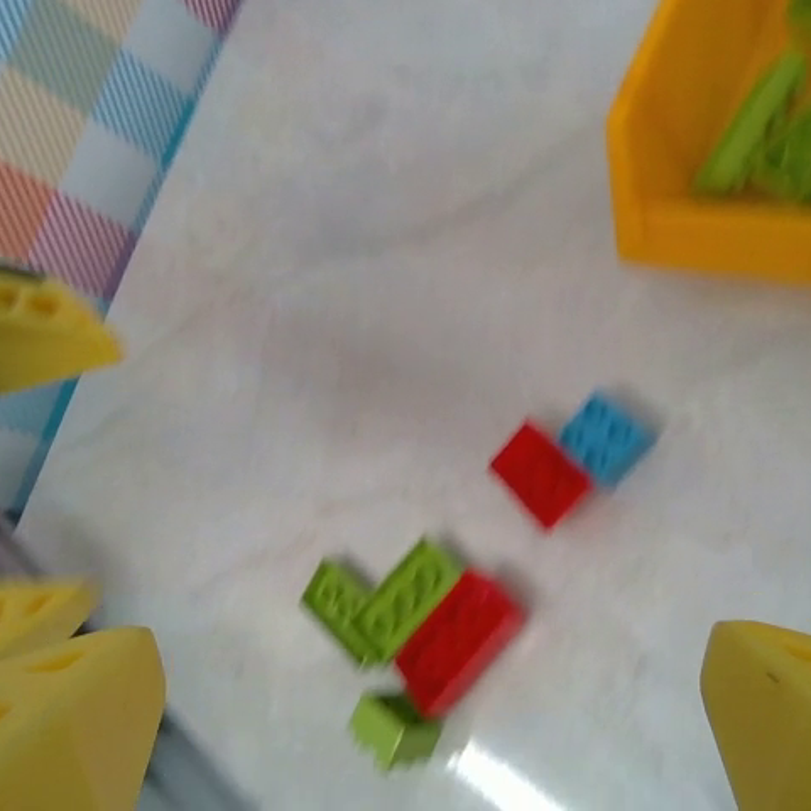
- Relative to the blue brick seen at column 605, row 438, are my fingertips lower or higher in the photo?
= lower
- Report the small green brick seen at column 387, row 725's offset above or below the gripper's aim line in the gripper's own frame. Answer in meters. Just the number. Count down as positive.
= 0.199
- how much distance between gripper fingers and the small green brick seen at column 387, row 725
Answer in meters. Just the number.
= 0.247
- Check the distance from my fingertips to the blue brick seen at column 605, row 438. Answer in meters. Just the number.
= 0.224
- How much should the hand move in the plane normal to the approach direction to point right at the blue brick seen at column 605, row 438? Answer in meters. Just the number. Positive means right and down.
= (0.082, 0.072)
